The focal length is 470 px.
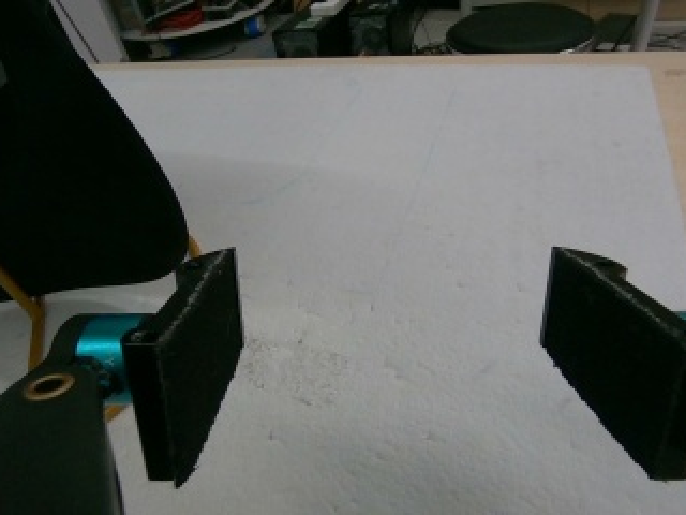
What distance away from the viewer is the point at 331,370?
0.175 m

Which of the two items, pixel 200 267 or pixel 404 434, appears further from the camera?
pixel 404 434

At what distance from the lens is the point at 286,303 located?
0.666 ft

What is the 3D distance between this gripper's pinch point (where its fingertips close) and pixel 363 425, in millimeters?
67

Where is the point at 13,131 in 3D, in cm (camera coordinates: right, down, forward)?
(-10.5, -4.0, 14.9)

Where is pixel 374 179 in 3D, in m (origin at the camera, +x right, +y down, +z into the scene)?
(0.018, -0.044, 0.264)

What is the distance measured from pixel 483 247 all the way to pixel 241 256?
4.55 inches

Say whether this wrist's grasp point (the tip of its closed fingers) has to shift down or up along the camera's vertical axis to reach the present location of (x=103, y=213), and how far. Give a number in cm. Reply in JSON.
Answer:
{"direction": "up", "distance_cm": 2.2}

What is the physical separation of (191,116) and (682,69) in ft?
1.202

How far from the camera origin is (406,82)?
0.355m

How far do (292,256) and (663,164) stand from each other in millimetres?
195

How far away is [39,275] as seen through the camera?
0.618ft

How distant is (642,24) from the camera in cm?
149.1

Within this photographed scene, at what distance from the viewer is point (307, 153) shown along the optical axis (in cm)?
29.6

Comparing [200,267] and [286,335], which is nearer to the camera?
[200,267]

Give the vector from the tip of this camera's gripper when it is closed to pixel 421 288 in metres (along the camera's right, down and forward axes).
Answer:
(0.024, 0.007, 0.086)

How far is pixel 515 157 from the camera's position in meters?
0.259

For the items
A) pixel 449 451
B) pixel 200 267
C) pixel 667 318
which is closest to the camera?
pixel 667 318

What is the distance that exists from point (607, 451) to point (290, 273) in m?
0.139

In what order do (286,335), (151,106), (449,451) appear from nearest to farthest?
(449,451) < (286,335) < (151,106)

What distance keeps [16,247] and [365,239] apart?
14.5cm

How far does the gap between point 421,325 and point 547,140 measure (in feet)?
0.502

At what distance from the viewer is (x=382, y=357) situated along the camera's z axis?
0.176 metres

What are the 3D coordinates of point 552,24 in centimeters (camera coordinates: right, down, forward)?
(45.2, -50.3, 99.8)

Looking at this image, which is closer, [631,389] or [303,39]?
[631,389]

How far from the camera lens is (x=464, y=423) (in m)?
0.152

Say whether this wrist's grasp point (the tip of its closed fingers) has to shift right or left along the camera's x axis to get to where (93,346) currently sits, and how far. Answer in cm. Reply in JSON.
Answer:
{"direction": "left", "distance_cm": 5.0}
